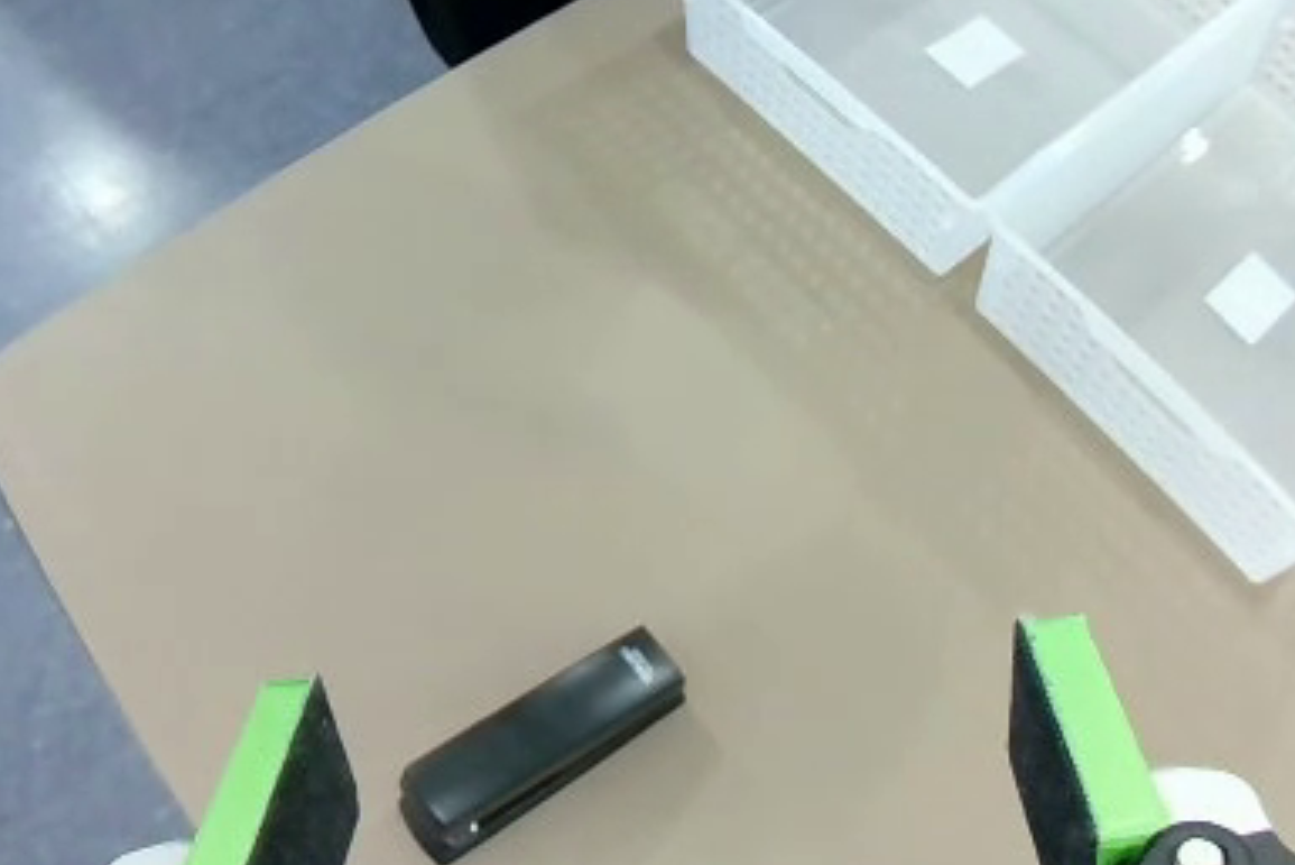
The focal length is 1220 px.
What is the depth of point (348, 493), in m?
0.533
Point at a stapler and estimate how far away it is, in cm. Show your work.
Position in the image: (539, 745)
Edge pixels: (407, 828), (668, 654)
Size in pixels = sqrt((668 - 407)^2 + (828 - 654)^2) = 314 px
True size ≈ 11.8 cm
Distance from the camera = focal length * true size / size in pixels = 1220 * 11.8 / 314 = 45.8 cm
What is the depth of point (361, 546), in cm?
52.0
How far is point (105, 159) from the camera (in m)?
1.809
